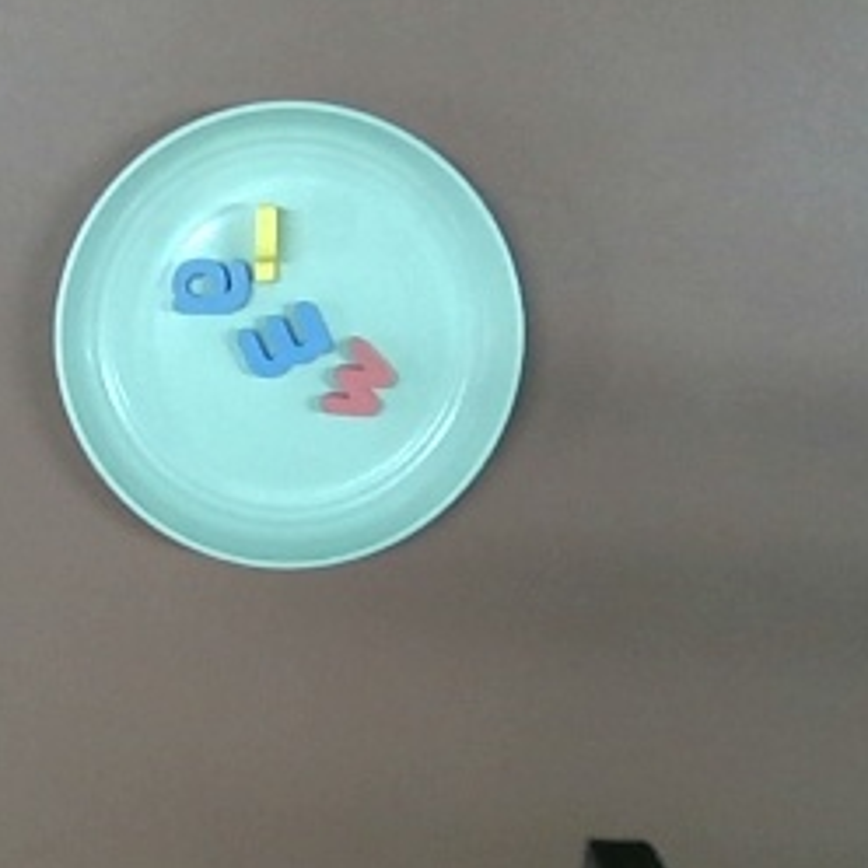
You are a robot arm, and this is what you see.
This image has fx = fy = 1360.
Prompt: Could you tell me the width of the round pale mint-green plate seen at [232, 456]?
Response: 7.8 inches

